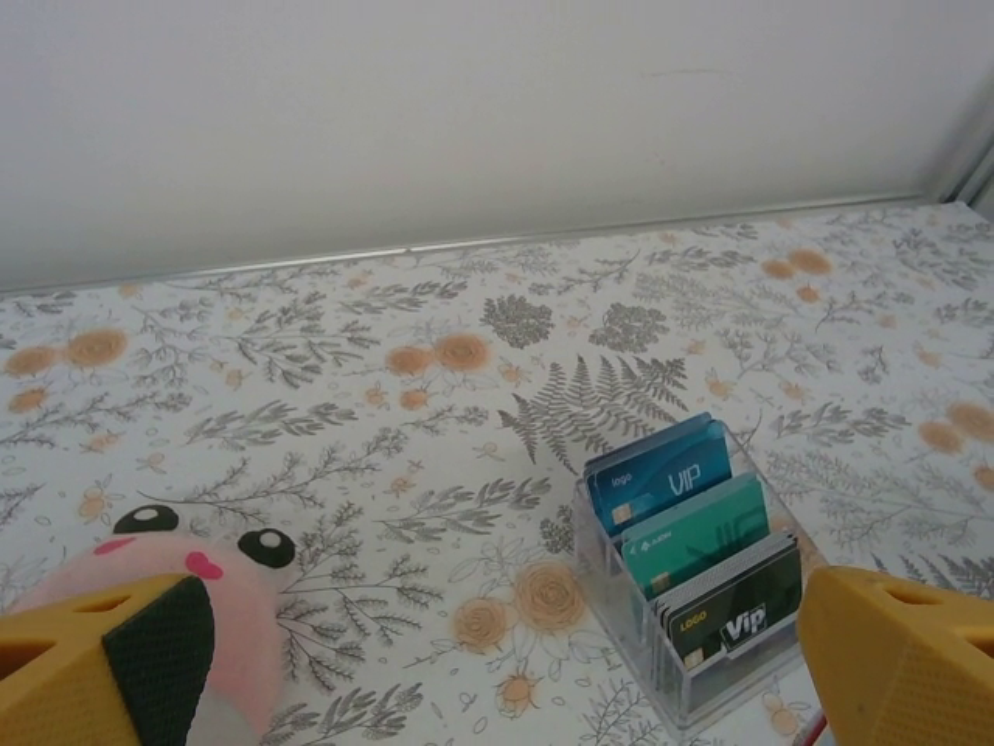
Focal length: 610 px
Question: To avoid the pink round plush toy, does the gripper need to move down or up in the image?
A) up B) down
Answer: A

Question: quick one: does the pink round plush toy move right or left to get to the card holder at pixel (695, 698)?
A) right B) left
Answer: A

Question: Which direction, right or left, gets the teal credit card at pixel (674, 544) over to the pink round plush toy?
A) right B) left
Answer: B

